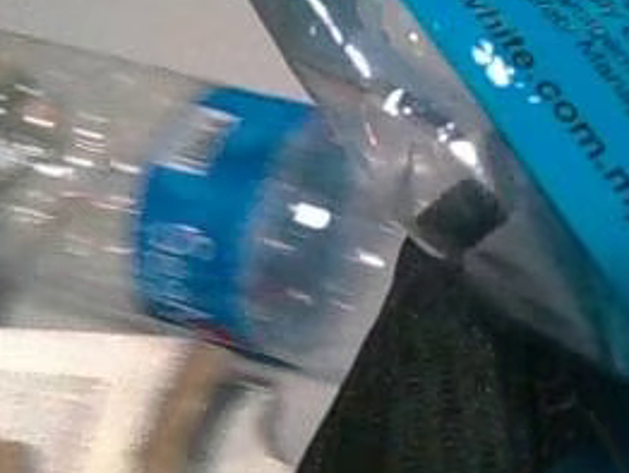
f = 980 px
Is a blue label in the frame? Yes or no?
yes
